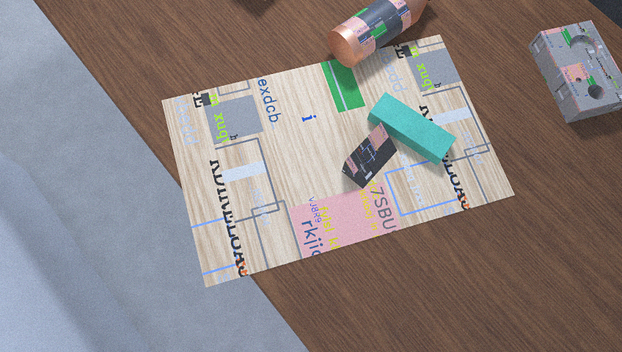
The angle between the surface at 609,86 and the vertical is 90 degrees.
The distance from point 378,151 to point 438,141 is 8 centimetres.
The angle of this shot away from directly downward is 20 degrees.
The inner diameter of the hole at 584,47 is 4 centimetres.
